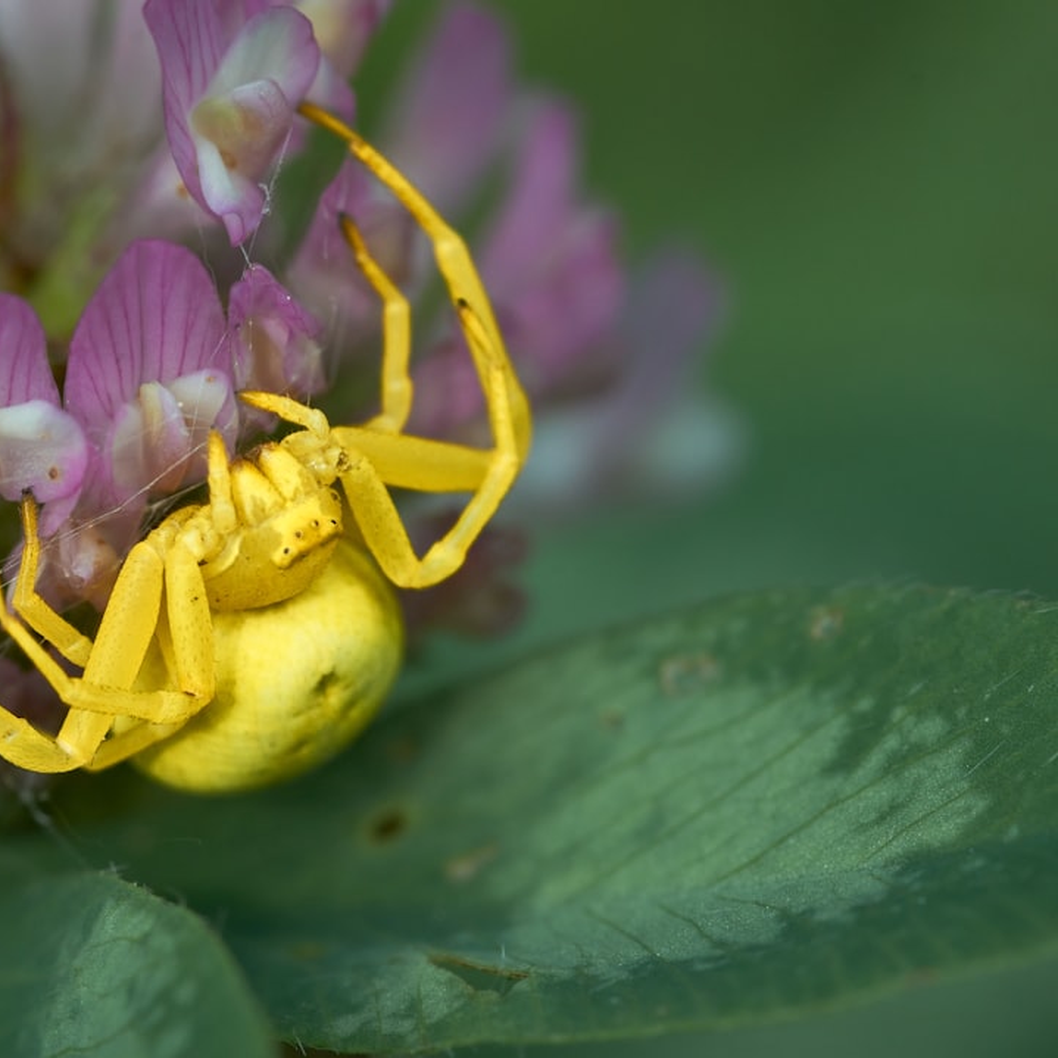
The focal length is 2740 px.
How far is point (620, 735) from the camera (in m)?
0.073
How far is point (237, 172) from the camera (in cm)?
7.0
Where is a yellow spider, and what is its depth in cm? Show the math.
Pixel: (247, 576)
Edges: (6, 760), (508, 373)
Apparent size = √((508 − 6)² + (760 − 373)²) = 634 px
True size ≈ 1.6 cm
Distance from the camera = focal length × true size / apparent size = 2740 × 1.6 / 634 = 6.9 cm
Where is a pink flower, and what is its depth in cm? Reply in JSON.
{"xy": [150, 373], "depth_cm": 6.9}
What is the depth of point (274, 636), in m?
0.070
